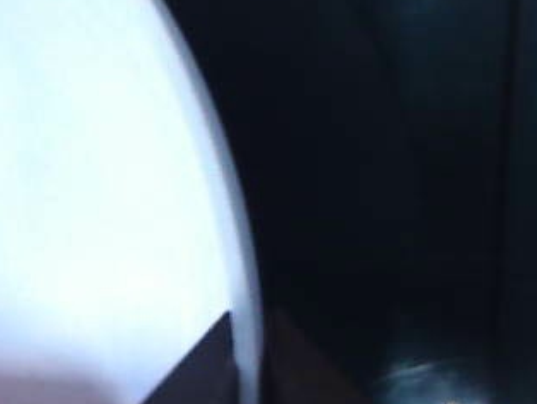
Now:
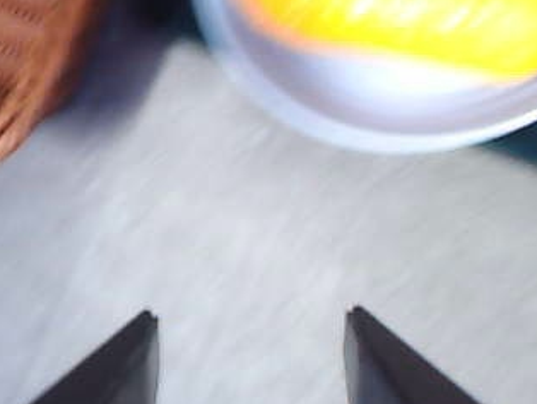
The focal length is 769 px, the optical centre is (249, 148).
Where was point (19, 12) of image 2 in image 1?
out of view
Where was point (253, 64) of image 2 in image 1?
out of view
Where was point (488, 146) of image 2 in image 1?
out of view
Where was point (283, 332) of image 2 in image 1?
out of view
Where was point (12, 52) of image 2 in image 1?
out of view
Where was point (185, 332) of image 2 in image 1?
out of view
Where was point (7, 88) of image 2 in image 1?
out of view
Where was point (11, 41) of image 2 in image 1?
out of view
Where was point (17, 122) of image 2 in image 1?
out of view
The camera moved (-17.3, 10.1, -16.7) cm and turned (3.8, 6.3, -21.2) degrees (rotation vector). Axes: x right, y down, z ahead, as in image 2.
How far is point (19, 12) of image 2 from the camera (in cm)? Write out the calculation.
Match in image 1: out of view, so can't triangulate
Depth by eye ≈ 41.6 cm
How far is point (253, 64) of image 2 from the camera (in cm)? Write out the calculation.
Match in image 1: out of view, so can't triangulate
Depth by eye ≈ 33.4 cm
